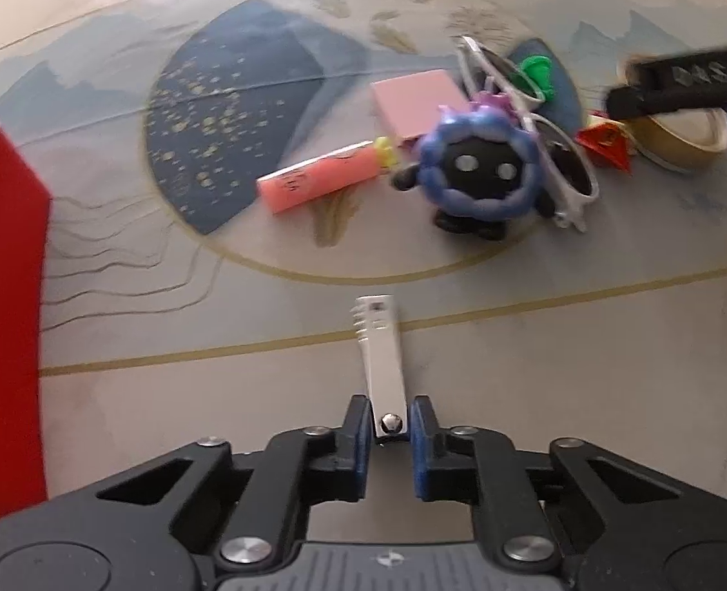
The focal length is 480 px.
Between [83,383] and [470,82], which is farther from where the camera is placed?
[470,82]

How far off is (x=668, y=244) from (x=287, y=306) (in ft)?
0.593

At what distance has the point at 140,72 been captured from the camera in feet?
0.836

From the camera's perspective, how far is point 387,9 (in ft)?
0.899

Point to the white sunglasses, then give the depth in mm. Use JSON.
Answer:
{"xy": [530, 134], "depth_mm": 171}

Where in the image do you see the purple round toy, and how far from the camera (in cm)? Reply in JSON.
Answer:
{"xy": [478, 173], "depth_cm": 16.7}

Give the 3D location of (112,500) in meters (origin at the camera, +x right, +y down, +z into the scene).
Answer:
(-0.045, 0.036, 0.072)

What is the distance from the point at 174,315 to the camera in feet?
0.622

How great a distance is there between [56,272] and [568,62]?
0.309 m

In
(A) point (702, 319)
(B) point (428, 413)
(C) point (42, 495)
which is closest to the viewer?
(B) point (428, 413)

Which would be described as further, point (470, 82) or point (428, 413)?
point (470, 82)

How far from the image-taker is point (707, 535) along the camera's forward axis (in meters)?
0.051

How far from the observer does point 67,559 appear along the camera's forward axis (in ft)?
0.169

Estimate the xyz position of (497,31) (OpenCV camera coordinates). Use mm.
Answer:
(83, -168, 266)

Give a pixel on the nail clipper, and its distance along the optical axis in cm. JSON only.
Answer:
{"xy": [379, 359], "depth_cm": 17.4}

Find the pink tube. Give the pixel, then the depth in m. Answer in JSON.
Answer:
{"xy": [320, 179], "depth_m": 0.200}

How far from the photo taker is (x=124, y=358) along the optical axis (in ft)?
0.596

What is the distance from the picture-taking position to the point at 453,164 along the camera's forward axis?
0.169 m

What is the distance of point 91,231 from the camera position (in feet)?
0.681

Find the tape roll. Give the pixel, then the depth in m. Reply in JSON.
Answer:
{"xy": [684, 144], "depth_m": 0.201}

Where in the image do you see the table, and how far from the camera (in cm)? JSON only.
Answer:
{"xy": [620, 379], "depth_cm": 17.5}

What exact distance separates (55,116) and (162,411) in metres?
0.207

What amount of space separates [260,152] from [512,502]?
0.651ft
